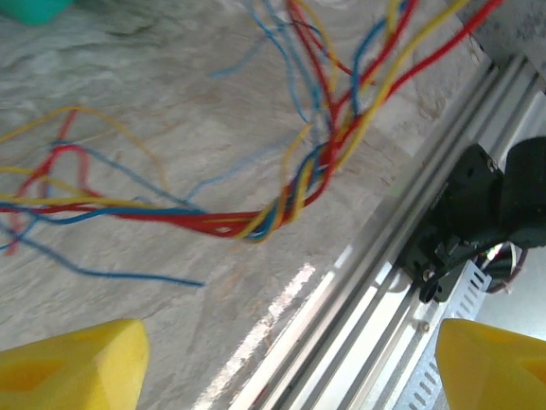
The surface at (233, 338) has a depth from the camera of 12 inches.
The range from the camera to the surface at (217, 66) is 13 inches.
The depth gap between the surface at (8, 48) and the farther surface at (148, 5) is 2 inches.
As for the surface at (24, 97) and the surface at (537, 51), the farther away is the surface at (537, 51).
